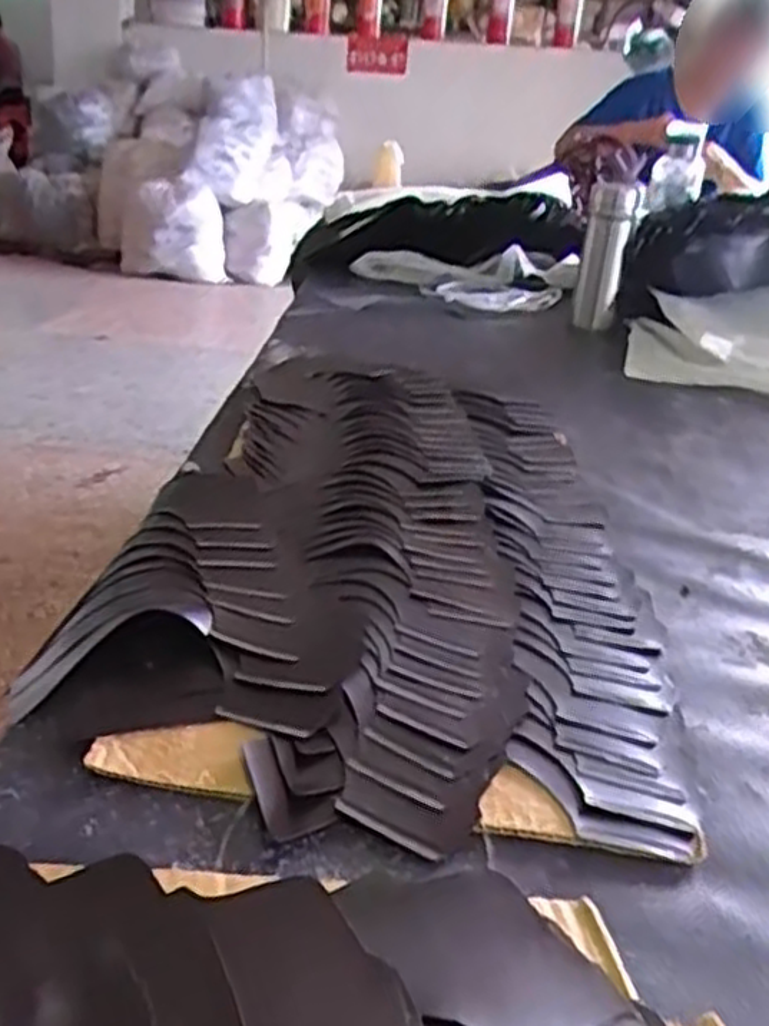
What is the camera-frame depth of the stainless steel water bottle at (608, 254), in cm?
123.9
